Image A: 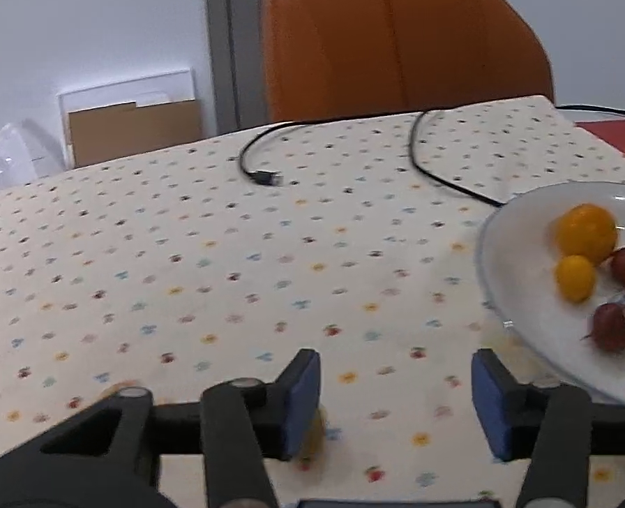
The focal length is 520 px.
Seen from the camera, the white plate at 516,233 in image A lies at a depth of 28.3 centimetres.
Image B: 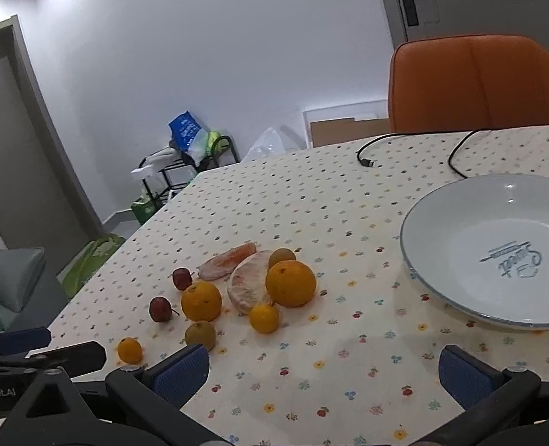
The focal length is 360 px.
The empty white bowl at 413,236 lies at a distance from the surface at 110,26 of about 242.2 centimetres.
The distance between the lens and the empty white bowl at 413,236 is 28.5 centimetres.
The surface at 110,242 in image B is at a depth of 262.0 centimetres.
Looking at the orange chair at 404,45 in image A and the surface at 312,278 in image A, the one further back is the orange chair at 404,45 in image A.
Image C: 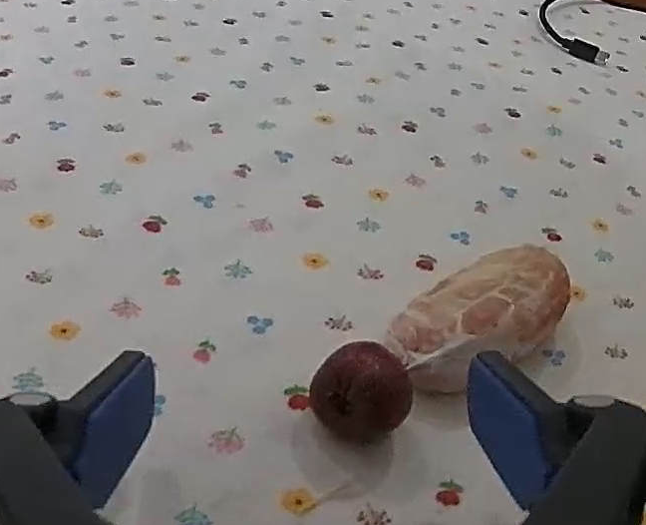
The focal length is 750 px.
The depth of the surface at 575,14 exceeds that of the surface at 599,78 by 8.0 centimetres.
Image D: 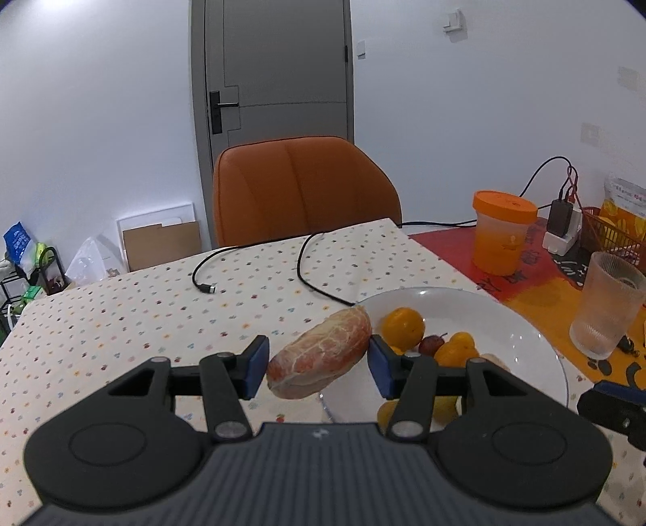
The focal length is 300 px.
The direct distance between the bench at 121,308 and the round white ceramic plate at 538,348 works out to 47.7 centimetres.
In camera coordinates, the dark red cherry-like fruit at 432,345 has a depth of 23.8 centimetres.
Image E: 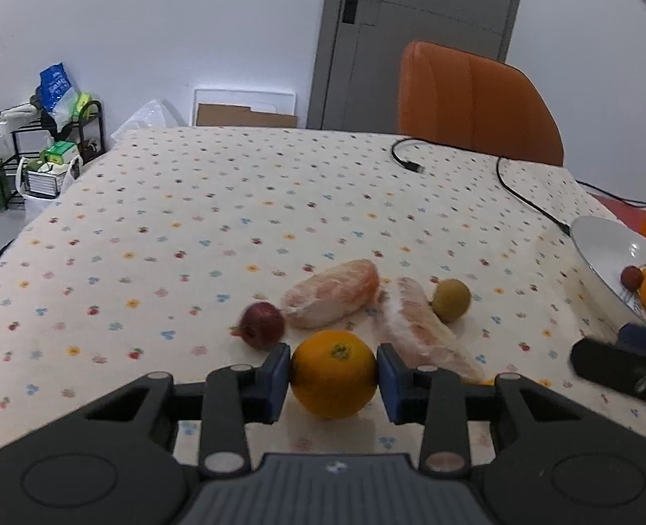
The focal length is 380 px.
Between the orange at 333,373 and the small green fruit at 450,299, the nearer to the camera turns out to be the orange.
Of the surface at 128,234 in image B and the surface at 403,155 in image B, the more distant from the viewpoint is the surface at 128,234 in image B.
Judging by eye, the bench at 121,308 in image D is 33.8 centimetres from the camera.
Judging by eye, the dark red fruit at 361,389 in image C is 17.5 centimetres from the camera.
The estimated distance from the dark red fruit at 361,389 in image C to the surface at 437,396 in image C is 3.4 centimetres.
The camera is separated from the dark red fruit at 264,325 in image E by 18.4 centimetres.
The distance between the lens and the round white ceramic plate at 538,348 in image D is 20.9 centimetres.
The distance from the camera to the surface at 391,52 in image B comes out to 152.3 centimetres.
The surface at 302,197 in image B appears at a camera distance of 48.6 centimetres.
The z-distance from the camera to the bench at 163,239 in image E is 26.0 centimetres.
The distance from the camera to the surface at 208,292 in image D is 36.8 centimetres.
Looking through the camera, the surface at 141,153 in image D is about 128.6 centimetres away.
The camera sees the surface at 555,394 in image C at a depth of 20.6 centimetres.
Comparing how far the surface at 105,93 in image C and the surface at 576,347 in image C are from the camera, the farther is the surface at 105,93 in image C.
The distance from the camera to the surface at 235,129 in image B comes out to 205.8 centimetres.
